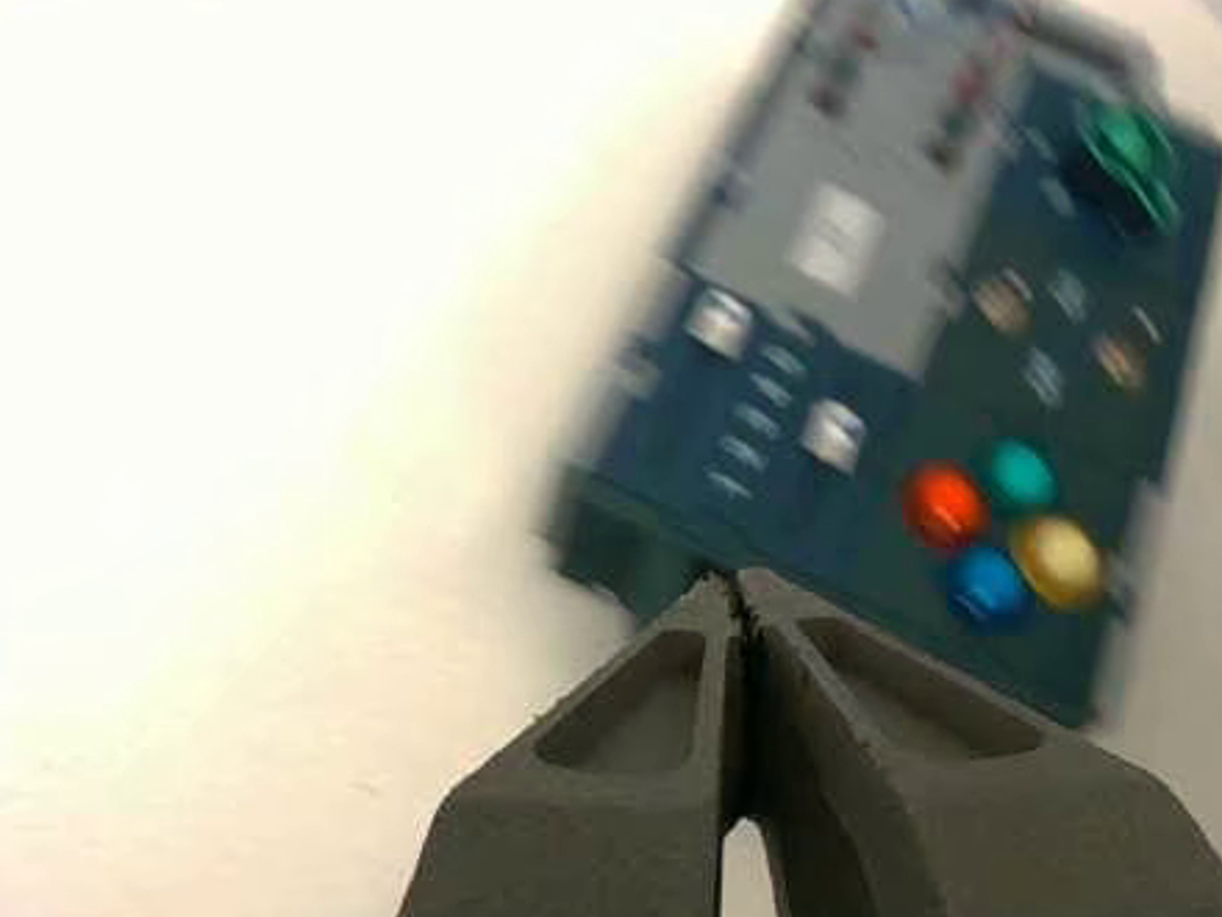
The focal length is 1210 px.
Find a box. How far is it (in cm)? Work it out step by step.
Pixel: (870, 307)
Opposite edges: (674, 247), (1183, 385)
Apparent size = √((1183 - 674)² + (385 - 247)²) = 527 px
Actual size ≈ 22.7 cm
Depth = focal length · actual size / apparent size = 1210 · 22.7 / 527 = 52.1 cm
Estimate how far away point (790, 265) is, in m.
0.50
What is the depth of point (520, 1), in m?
0.66
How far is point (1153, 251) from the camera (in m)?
0.55
